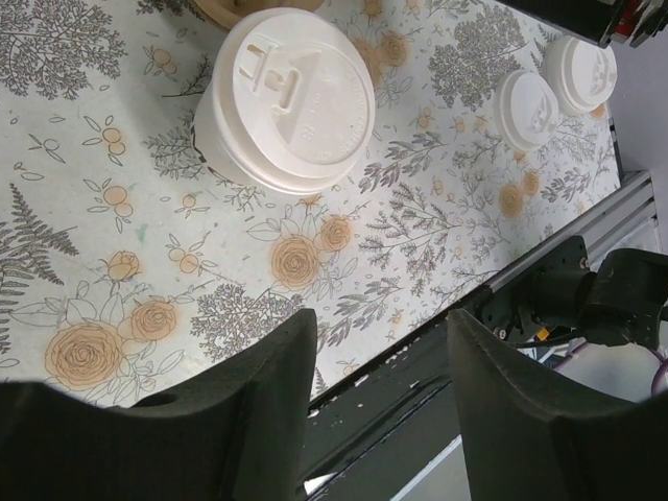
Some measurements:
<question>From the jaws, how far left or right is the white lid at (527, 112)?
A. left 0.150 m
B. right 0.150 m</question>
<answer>B.</answer>
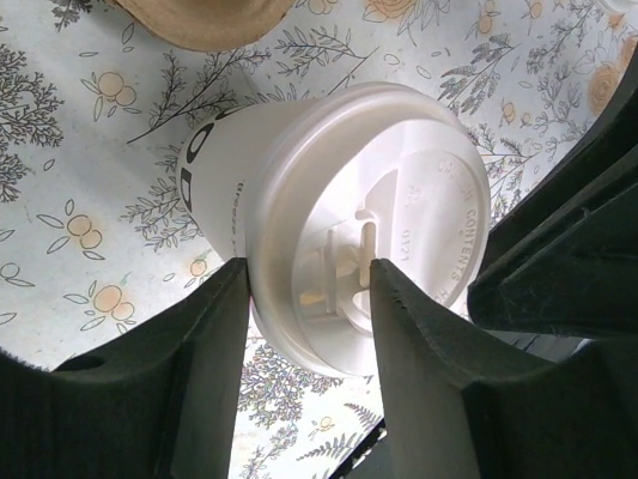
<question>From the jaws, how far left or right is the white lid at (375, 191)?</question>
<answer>right 0.017 m</answer>
